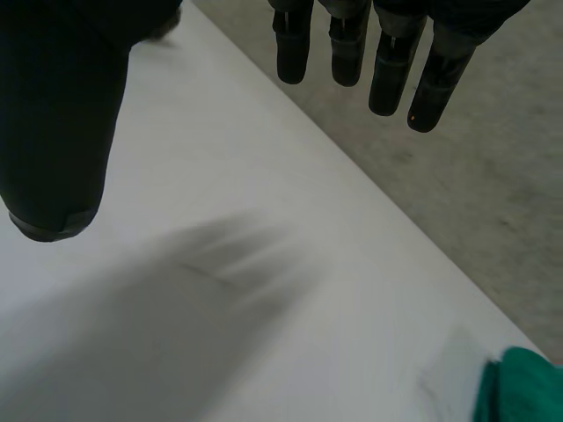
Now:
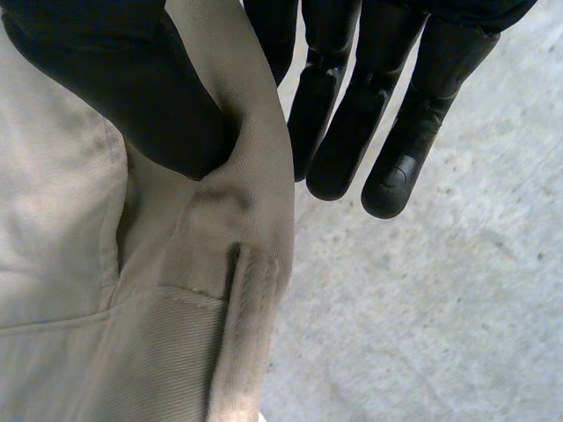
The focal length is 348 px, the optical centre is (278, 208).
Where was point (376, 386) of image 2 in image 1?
[549, 152]
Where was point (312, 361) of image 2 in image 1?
[459, 140]
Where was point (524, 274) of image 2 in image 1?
out of view
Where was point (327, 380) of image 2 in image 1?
[479, 157]
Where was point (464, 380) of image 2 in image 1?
out of view
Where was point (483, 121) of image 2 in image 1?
out of view
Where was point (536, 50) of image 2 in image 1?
out of view
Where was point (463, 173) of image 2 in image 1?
out of view
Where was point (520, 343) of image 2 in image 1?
out of view
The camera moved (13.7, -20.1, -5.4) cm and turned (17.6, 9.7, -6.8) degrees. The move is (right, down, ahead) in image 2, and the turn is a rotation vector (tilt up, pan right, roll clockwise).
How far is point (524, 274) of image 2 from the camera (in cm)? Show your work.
In image 1: out of view, so can't triangulate
Estimated depth: about 58.9 cm
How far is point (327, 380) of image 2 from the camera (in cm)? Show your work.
In image 1: (479, 157)
Lens distortion: small
With the camera's turn undone = (479, 157) rotated by (-17.6, -9.7, 6.8) degrees = (407, 284)
Shift in y = 284 - 380 = -96 px
Pixels from centre = 284 - 208 = 76 px
Depth = (focal length * move down - pixels from centre * move ahead) / shift = (348 * (-20.1) - 76 * (-5.4)) / (-96) = (-6994.8 - (-410.4)) / (-96) = -6584.4 / (-96) = 68.6 cm
